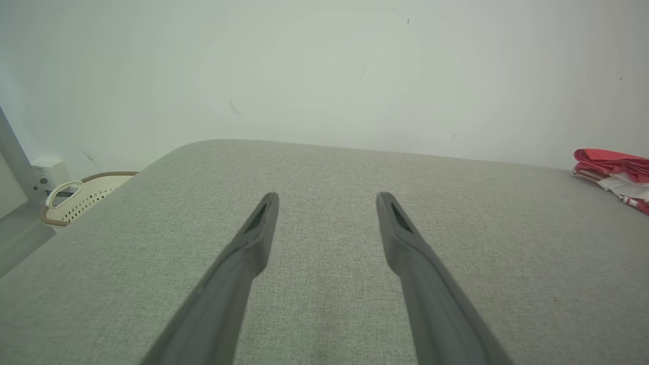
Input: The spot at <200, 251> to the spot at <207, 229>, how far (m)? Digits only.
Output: 0.03
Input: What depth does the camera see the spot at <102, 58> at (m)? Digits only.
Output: 0.55
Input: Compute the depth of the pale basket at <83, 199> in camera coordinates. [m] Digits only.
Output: 0.63
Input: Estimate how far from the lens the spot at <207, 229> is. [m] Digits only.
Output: 0.25
